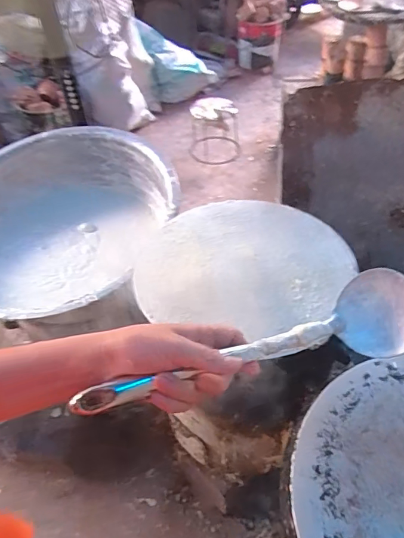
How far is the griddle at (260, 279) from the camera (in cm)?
76.5
